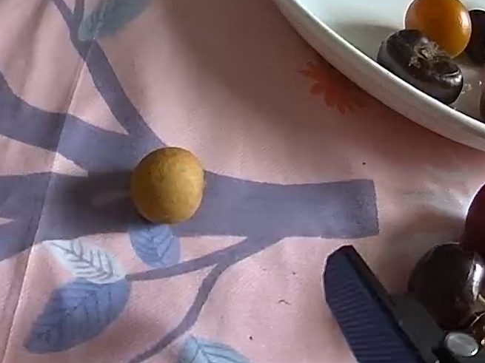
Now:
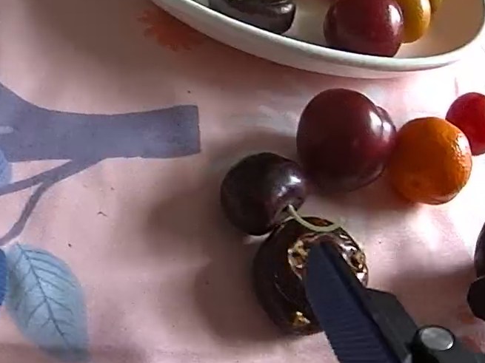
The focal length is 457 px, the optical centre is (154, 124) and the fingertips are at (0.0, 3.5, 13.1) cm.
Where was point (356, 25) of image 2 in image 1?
out of view
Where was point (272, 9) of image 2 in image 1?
[446, 79]
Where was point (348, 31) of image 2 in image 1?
out of view
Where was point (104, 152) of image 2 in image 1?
[282, 230]
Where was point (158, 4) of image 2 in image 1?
[326, 58]
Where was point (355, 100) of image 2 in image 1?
out of view
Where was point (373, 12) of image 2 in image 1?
out of view
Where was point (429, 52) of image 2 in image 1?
out of view
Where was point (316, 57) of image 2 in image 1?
[483, 135]
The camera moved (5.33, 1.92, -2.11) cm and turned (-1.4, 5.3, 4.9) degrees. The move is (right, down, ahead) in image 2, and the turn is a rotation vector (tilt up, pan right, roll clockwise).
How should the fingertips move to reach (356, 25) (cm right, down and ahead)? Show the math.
Match in image 1: out of view, so can't triangulate
Estimated depth ≈ 18.5 cm
Right of the camera ≈ 9.0 cm
Down from the camera ≈ -4.4 cm
From the fingertips = (right, down, depth) - fingertips = (9.0, -4.4, 18.5) - (0.0, 3.5, 13.1) = (9.0, -7.9, 5.4) cm
Between the fingers? no
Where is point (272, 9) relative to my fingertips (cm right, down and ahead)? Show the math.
Match in image 1: (446, 79)
Lens distortion: too large to triangulate
Estimated depth ≈ 19.6 cm
Right of the camera ≈ 5.3 cm
Down from the camera ≈ -5.2 cm
From the fingertips = (right, down, depth) - fingertips = (5.3, -5.2, 19.6) - (0.0, 3.5, 13.1) = (5.3, -8.7, 6.5) cm
Between the fingers? no
